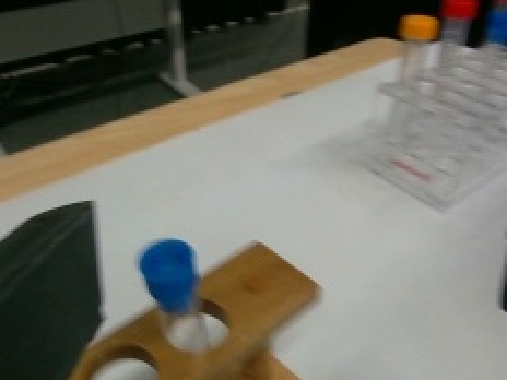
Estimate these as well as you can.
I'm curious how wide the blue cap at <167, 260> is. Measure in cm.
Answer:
1.4 cm
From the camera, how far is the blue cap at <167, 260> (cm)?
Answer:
13.9 cm
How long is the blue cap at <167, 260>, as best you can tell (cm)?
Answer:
2.2 cm
